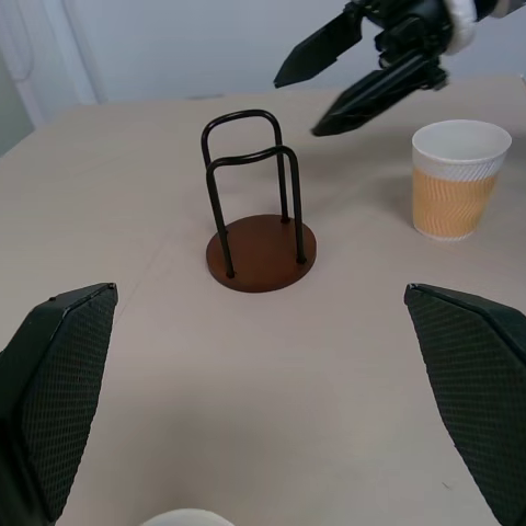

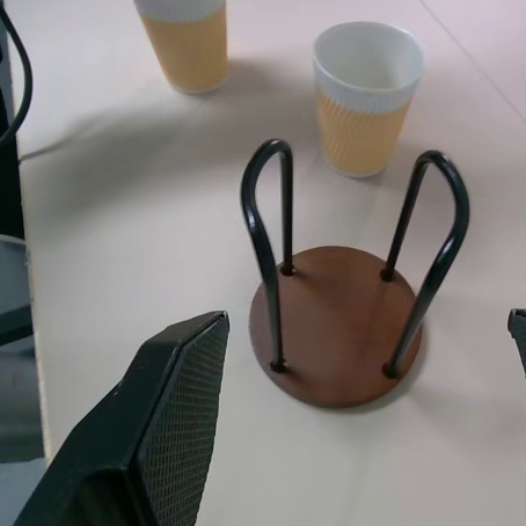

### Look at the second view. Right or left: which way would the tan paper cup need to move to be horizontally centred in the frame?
left

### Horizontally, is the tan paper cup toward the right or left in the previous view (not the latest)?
right

